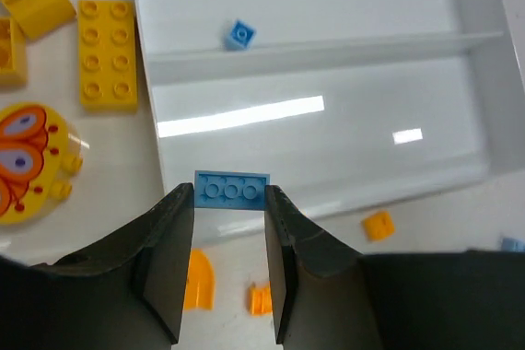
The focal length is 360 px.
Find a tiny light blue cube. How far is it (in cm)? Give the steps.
Pixel: (239, 38)
Endpoints: (230, 33), (249, 43)
Size in the image = √((249 - 230)² + (43 - 33)²) = 21 px
True size ≈ 1.5 cm
Distance from the camera = focal length × true size / size in the image = 360 × 1.5 / 21 = 25.7 cm
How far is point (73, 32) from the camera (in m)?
0.222
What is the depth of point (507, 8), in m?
0.312
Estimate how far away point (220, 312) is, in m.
0.227
